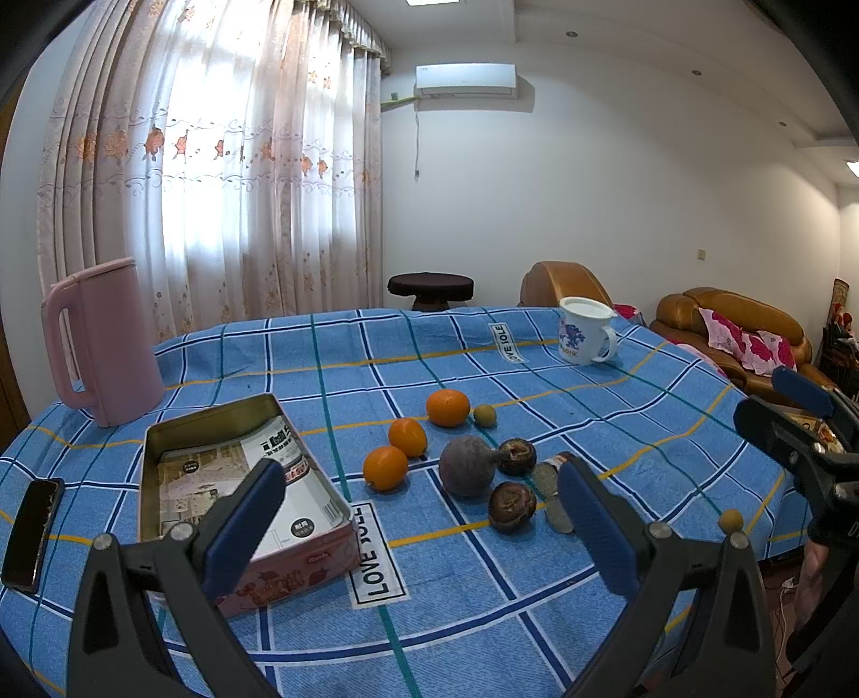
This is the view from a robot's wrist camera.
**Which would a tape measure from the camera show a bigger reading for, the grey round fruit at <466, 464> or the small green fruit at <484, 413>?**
the small green fruit

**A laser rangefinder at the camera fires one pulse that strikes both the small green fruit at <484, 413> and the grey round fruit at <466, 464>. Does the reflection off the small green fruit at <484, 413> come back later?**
yes

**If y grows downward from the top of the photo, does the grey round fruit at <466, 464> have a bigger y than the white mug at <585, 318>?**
yes

